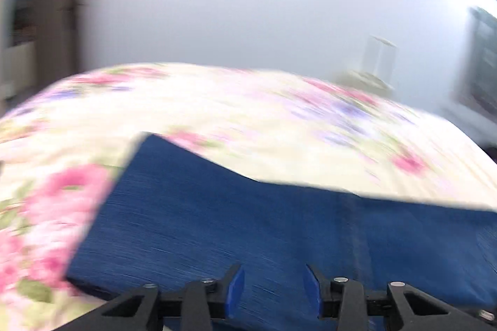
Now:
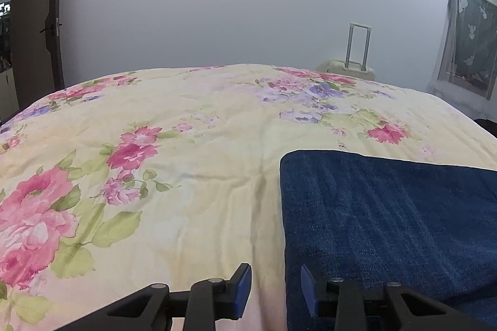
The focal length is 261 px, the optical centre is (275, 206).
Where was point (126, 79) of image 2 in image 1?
[154, 72]
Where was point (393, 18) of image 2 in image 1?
[417, 37]
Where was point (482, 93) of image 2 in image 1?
[495, 119]
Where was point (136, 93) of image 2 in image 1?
[168, 91]
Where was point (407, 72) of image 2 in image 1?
[424, 91]
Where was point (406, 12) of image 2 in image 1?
[430, 32]
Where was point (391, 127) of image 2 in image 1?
[413, 157]
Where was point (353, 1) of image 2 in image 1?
[380, 16]
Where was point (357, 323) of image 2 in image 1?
on the gripper
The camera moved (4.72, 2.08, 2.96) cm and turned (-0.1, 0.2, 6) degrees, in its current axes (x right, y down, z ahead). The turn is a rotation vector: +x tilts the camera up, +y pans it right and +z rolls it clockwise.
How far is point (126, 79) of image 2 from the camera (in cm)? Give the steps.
Same point in image 1: (154, 72)
Lens distortion: too large to triangulate
Estimated depth ~ 70.8 cm
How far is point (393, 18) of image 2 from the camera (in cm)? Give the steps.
Same point in image 1: (417, 37)
Lens distortion: too large to triangulate
Estimated depth ~ 149.5 cm
